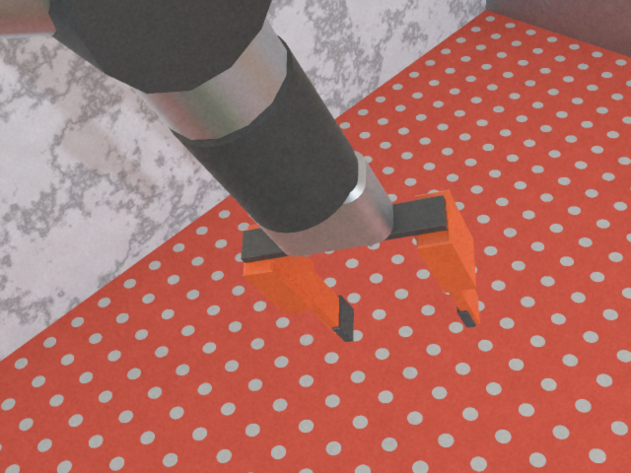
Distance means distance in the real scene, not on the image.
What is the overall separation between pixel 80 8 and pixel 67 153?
24.15 inches

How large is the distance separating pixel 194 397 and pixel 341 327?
0.338 metres

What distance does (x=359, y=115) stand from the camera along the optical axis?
107.4cm

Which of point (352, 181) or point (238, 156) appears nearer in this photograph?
point (238, 156)

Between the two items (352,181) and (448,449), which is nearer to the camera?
(352,181)

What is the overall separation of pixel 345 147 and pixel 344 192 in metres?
0.019

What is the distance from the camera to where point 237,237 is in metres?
0.935

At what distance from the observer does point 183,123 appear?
0.286m

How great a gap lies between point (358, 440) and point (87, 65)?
43.6 centimetres

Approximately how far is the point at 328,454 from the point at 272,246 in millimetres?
364

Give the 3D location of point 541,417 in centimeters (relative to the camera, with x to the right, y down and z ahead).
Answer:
(20.4, 16.3, 71.9)

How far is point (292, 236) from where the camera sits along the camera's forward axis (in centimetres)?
38.1

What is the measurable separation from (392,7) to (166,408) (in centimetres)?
60.4

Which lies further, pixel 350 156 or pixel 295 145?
pixel 350 156

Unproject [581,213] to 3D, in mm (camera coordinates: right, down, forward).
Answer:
(297, -26, 893)

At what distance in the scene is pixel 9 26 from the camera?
0.218 meters

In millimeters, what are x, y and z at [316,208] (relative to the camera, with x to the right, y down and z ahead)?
(1, -12, 337)

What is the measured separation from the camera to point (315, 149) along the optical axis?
316mm

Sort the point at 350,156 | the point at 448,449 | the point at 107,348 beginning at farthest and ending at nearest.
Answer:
the point at 107,348 → the point at 448,449 → the point at 350,156

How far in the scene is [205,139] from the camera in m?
0.294

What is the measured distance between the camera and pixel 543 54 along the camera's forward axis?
1.121 metres

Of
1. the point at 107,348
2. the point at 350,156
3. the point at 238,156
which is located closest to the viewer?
the point at 238,156

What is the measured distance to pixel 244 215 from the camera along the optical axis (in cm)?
96.2
